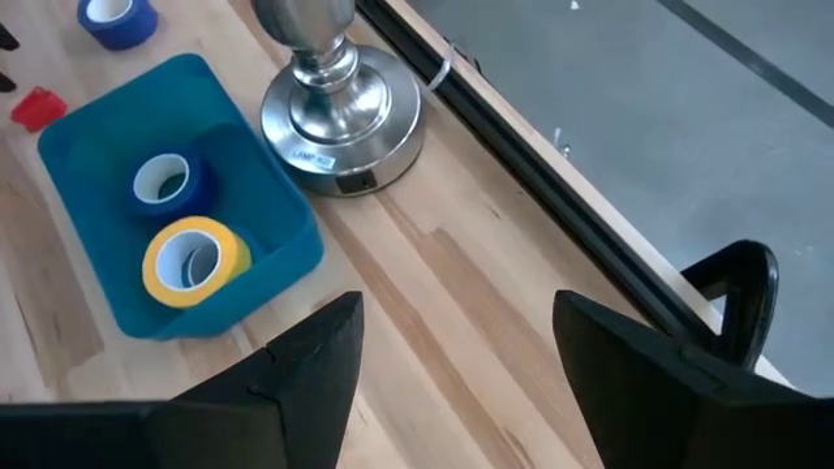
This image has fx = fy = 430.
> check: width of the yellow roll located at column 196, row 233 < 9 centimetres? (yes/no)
yes
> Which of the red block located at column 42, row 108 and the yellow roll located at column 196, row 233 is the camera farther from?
the red block
